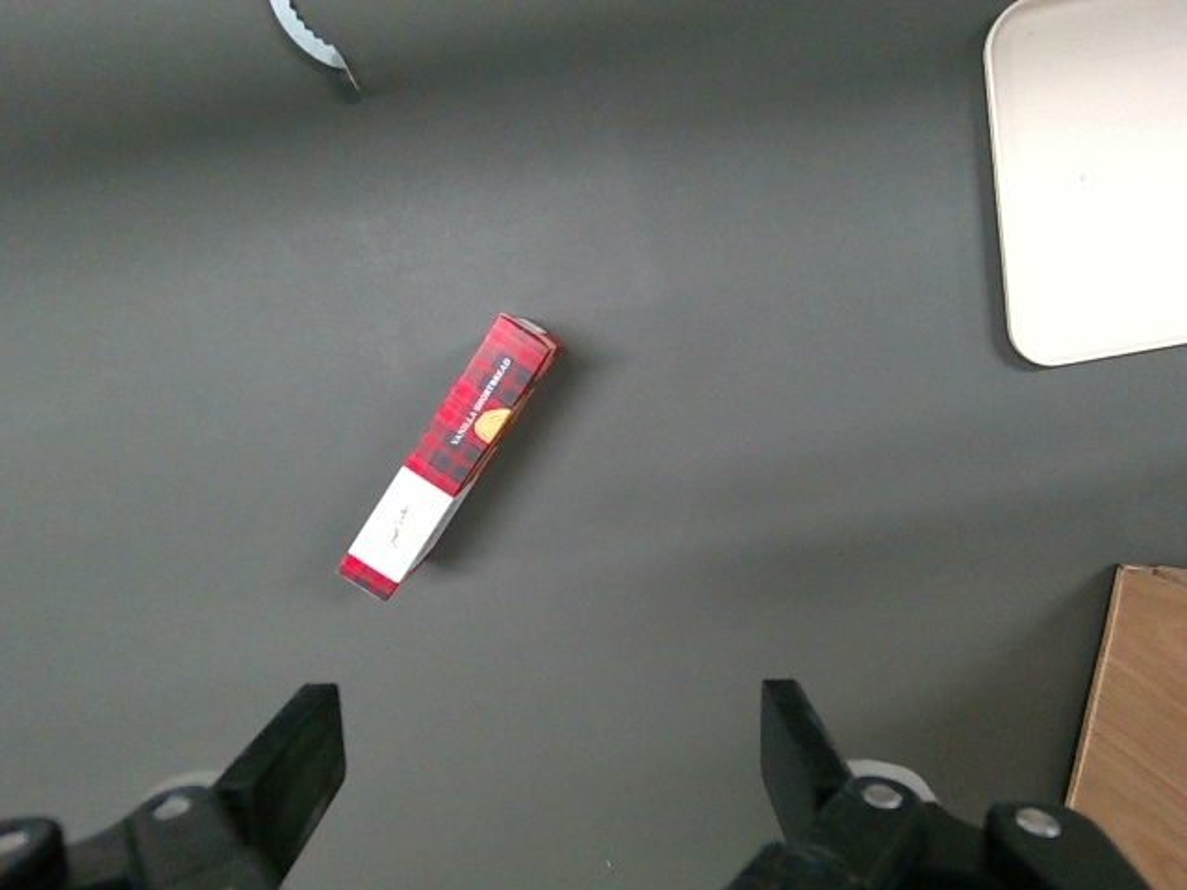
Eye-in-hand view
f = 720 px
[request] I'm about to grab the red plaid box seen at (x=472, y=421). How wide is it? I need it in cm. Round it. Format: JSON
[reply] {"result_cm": 4}
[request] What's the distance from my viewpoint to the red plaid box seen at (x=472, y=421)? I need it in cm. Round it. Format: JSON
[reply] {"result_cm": 46}
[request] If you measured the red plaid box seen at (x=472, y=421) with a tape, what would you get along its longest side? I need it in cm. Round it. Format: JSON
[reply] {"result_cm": 21}
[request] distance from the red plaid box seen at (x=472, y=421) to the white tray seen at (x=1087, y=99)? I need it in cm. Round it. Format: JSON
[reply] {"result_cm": 48}
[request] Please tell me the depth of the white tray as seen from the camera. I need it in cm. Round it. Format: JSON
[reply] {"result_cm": 50}
